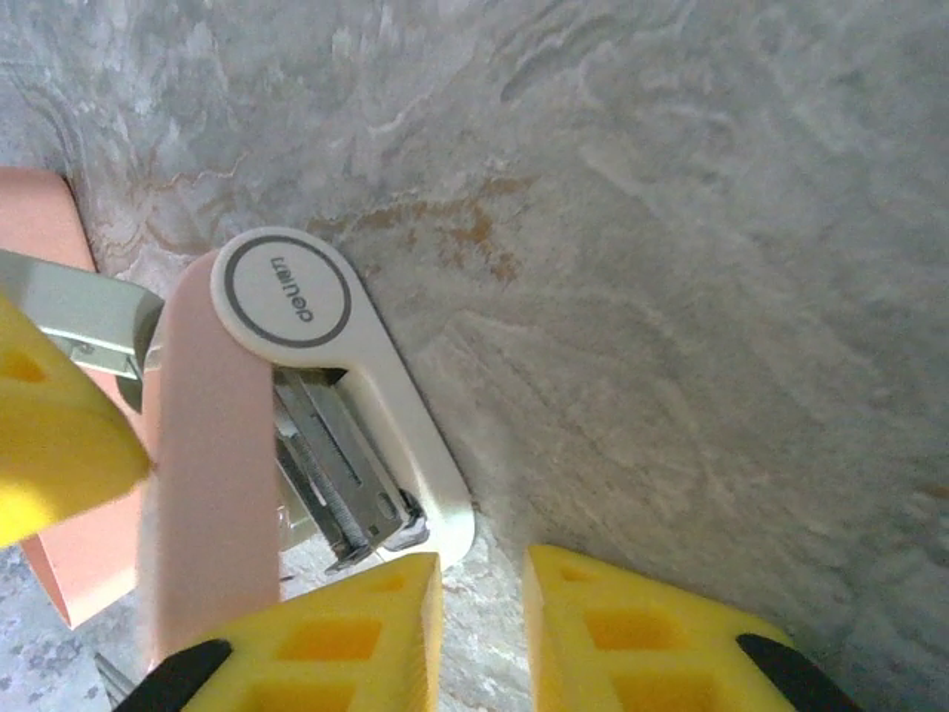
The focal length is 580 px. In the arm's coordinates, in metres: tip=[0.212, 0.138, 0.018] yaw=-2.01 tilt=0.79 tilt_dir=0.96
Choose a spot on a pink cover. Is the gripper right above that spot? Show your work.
Pink cover: at (209, 475)
Where the gripper would land: (510, 556)
Offset right in the picture ≈ -0.024 m
Offset up in the picture ≈ 0.022 m
Picture right, in the arm's axes = (cos(yaw), sin(yaw)) = (cos(-2.01), sin(-2.01)) = (-0.425, -0.905)
Picture up, in the arm's axes = (-sin(yaw), cos(yaw)) = (0.905, -0.425)
Move = offset right × picture right + offset up × picture up = -0.024 × (-0.425, -0.905) + 0.022 × (0.905, -0.425) = (0.030, 0.012) m
New position = tip + move = (0.212, 0.138) + (0.030, 0.012) = (0.242, 0.150) m
Distance to move = √(0.030² + 0.012²) = 0.032 m
Lined up (within 0.02 m)? 0.032 ≥ 0.02, so no
